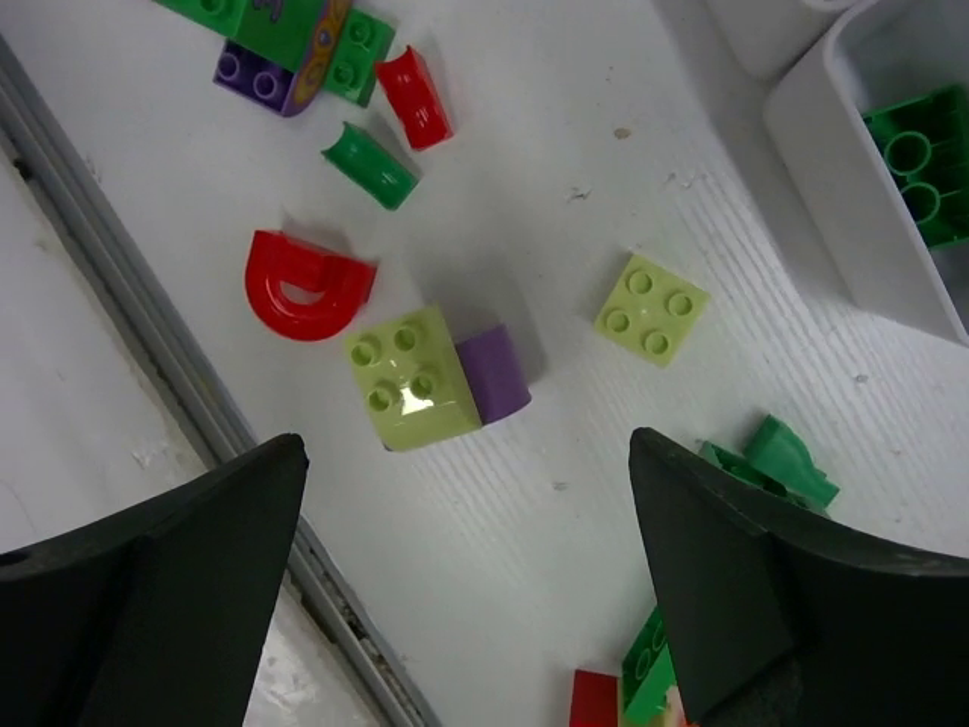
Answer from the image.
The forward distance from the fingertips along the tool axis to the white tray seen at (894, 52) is 123 mm.
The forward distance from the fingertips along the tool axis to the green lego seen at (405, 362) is 47 mm.
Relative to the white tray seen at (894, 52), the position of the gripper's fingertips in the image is lower.
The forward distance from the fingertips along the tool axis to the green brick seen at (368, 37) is 156 mm.
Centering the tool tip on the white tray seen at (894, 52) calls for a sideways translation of 140 mm to the right.
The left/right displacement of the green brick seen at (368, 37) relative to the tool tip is 38 mm to the left.
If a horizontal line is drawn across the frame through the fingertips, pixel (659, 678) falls below it.
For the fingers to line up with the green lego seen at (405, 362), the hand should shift 22 mm to the left.
